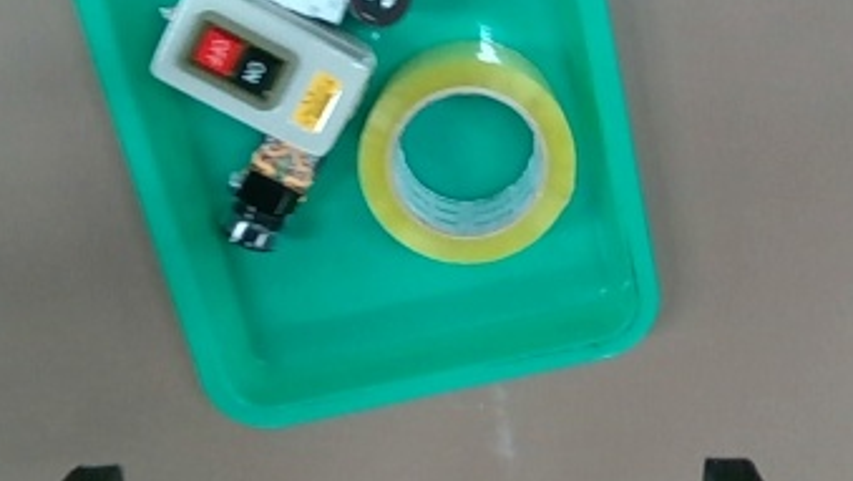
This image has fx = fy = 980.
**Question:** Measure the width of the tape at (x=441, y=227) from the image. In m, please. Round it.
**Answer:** 0.11 metres

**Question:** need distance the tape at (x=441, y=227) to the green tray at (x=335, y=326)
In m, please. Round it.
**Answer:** 0.11 metres

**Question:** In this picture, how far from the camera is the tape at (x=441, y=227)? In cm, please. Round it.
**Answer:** 52 centimetres

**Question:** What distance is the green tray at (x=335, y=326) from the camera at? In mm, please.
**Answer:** 581 millimetres

